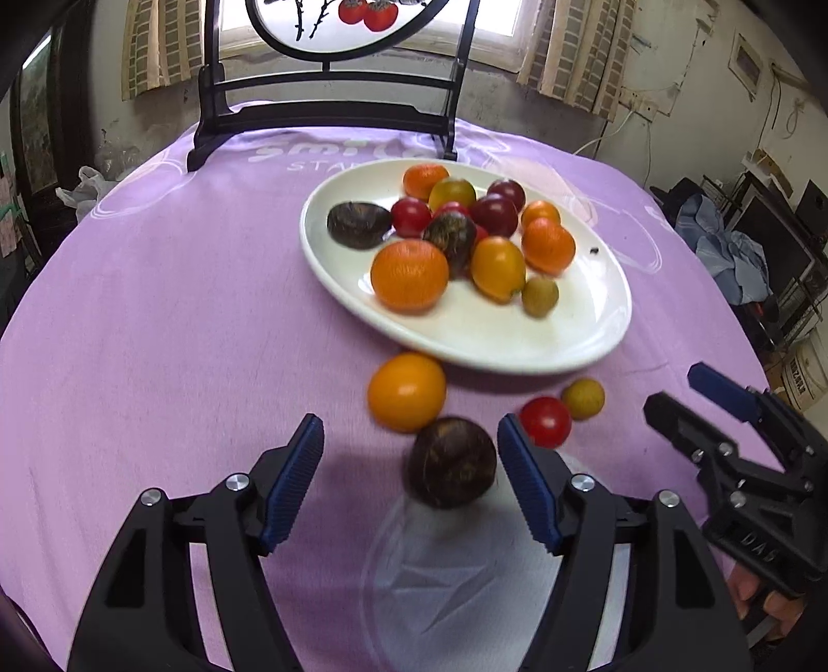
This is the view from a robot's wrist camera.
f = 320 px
Q1. If this image were shown on a transparent display and viewed from its front, is the small tan round fruit at (x=538, y=295) to the right or left of the orange fruit at (x=409, y=271)?
A1. right

Q2. Which side, left or right, should the arm veer to deliberately nudge the purple cloth at (x=176, y=337)?
A2. left

Q3. Reading the photo row by row from the top, which of the red tomato at (x=544, y=418) or the orange fruit at (x=409, y=271) would you reach first?
A3. the orange fruit

